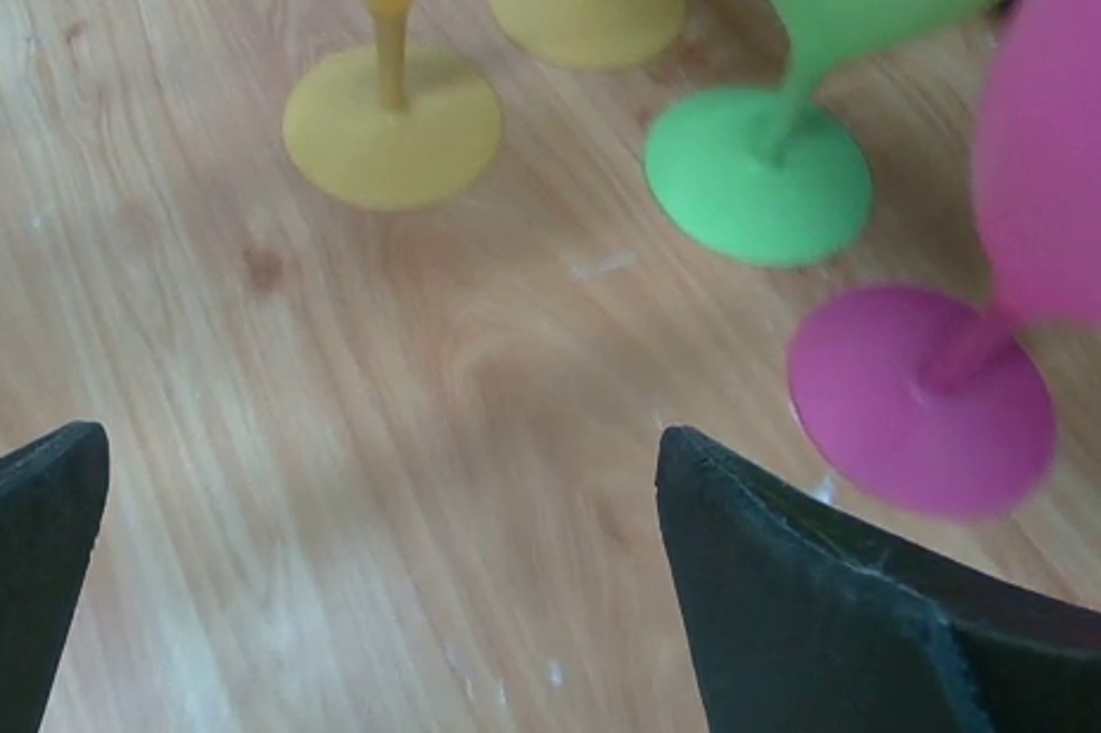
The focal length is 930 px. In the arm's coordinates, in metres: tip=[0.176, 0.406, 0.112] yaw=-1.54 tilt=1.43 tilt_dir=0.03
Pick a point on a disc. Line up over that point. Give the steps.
Disc: at (959, 454)
Spot straight below the gripper: (383, 615)
Offset right in the picture ≈ 0.159 m
Offset up in the picture ≈ 0.043 m
Picture right, in the arm's axes = (cos(yaw), sin(yaw)) = (cos(-1.54), sin(-1.54)) = (0.031, -1.000)
Picture up, in the arm's axes = (-sin(yaw), cos(yaw)) = (1.000, 0.031)
Move = offset right × picture right + offset up × picture up = 0.159 × (0.031, -1.000) + 0.043 × (1.000, 0.031) = (0.048, -0.158) m
New position = tip + move = (0.176, 0.406) + (0.048, -0.158) = (0.224, 0.248) m
Distance to move = √(0.048² + (-0.158)²) = 0.165 m
Already lined up (within 0.02 m)? 0.165 ≥ 0.02, so no
